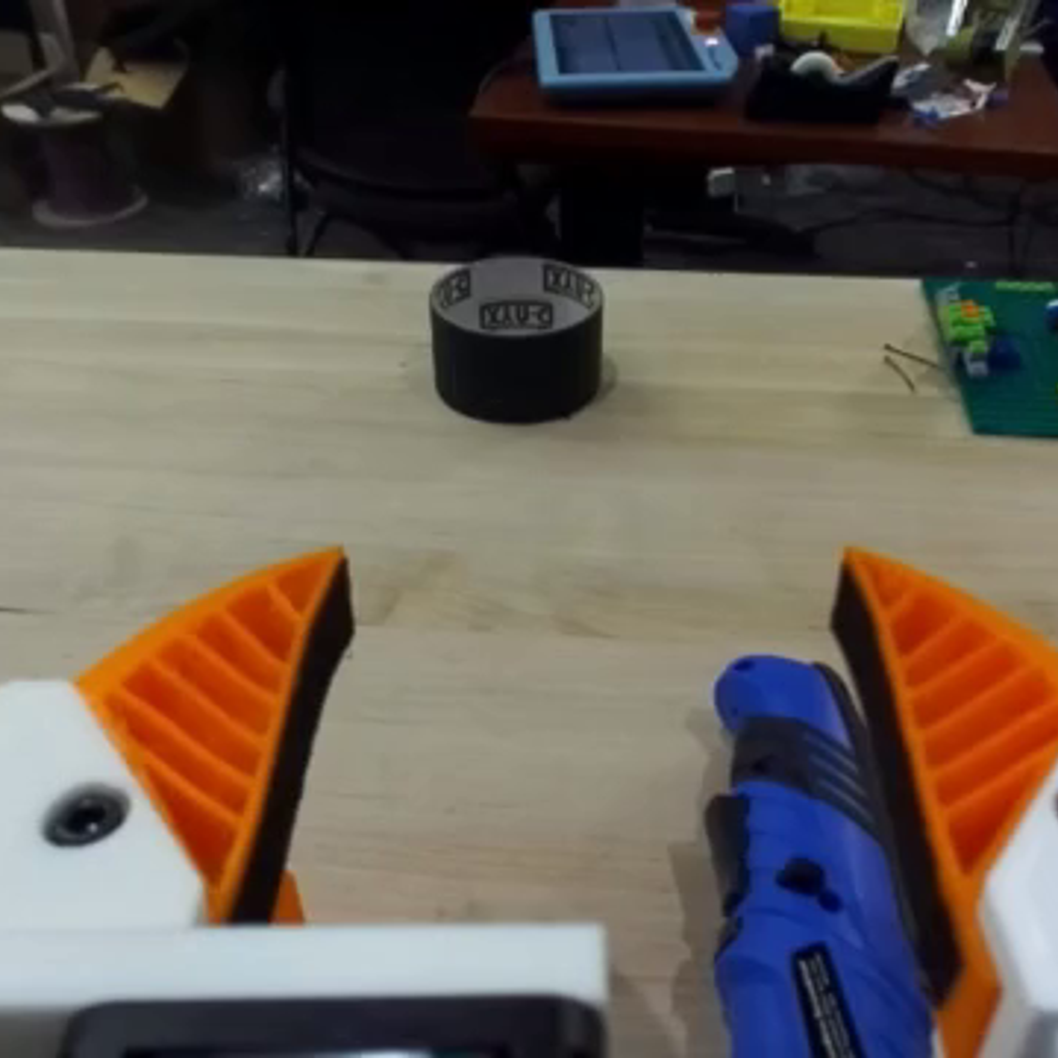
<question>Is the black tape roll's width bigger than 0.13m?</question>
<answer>No</answer>
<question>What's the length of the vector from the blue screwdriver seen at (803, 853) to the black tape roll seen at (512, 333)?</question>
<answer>0.288m</answer>
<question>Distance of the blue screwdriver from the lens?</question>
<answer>0.283m</answer>
